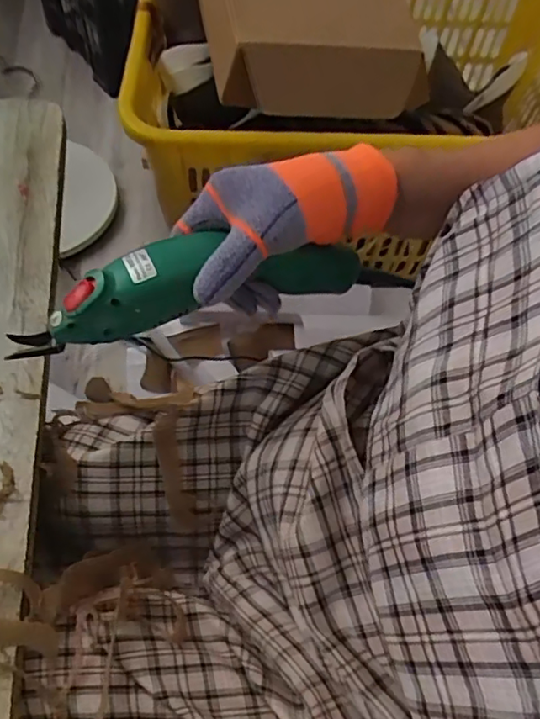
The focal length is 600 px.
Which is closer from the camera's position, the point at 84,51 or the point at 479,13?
the point at 479,13

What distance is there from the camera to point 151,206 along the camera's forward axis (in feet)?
4.468

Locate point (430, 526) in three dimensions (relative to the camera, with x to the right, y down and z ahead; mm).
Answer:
(65, 68, 239)

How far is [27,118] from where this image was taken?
2.078 ft

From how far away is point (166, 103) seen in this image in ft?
3.336

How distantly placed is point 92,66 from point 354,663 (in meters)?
1.618

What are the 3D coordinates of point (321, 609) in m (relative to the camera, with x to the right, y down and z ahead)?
(0.031, 0.148, 0.340)

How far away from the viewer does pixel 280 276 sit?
1.397 ft

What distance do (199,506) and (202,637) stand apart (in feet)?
0.341

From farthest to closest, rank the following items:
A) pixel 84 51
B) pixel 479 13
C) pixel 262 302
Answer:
pixel 84 51, pixel 479 13, pixel 262 302

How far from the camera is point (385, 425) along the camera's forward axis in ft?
0.968

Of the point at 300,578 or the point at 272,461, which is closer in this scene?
the point at 300,578

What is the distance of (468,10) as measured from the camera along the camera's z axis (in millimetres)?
1234

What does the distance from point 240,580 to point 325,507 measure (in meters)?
0.129

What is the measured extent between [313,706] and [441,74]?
1111mm

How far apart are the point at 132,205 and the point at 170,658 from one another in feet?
3.665

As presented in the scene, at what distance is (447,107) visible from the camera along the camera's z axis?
1.128 metres

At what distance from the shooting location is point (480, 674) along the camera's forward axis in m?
0.213

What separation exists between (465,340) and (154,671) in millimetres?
277

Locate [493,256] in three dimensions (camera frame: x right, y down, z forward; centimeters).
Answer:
(9.9, -4.4, 28.2)

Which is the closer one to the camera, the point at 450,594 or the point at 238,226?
the point at 450,594

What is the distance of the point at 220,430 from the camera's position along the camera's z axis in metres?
0.474

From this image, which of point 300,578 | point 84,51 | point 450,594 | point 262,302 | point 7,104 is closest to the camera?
point 450,594
